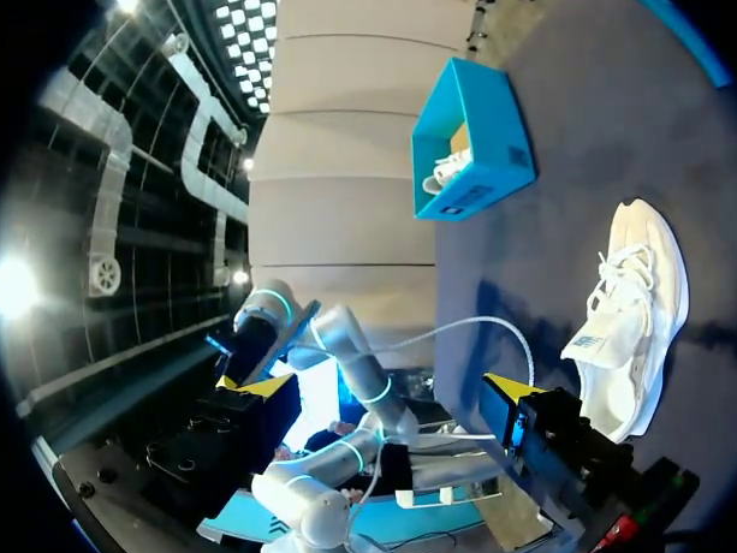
Between the surface at column 213, row 126 and the surface at column 368, row 238, the distance is seventeen feet.
Of the surface at column 287, row 277 and the surface at column 213, row 126, the camera is closer to the surface at column 287, row 277.
Of the surface at column 232, row 273 and the surface at column 262, row 197, the one in front from the camera's view is the surface at column 262, row 197.
The depth of the surface at column 239, row 109 is sixteen feet.
The surface at column 200, row 361 lies at roughly fifteen feet from the camera.
Measured from the camera, the surface at column 368, row 238 is six feet away.
